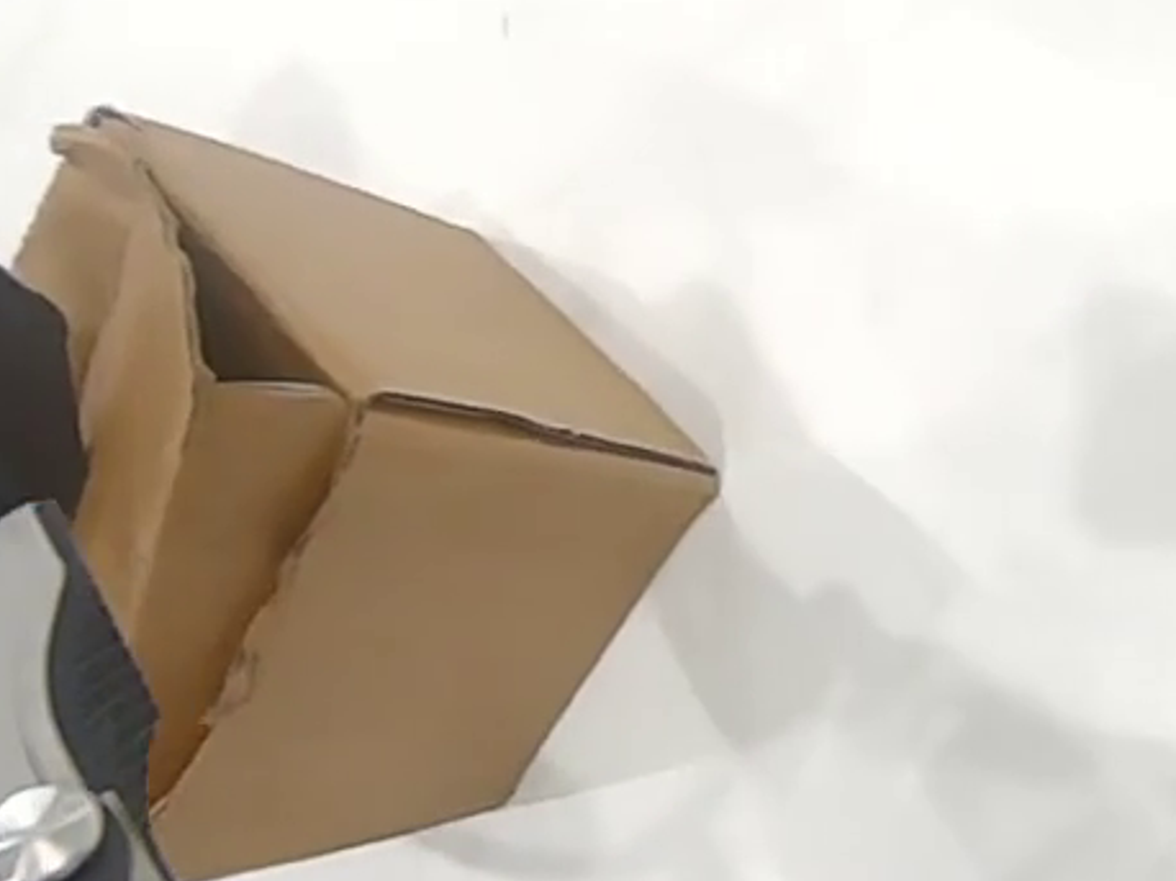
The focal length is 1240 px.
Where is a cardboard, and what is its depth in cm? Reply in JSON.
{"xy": [376, 507], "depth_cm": 15.8}
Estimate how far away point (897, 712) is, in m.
0.184
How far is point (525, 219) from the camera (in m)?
0.233
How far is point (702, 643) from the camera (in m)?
0.202
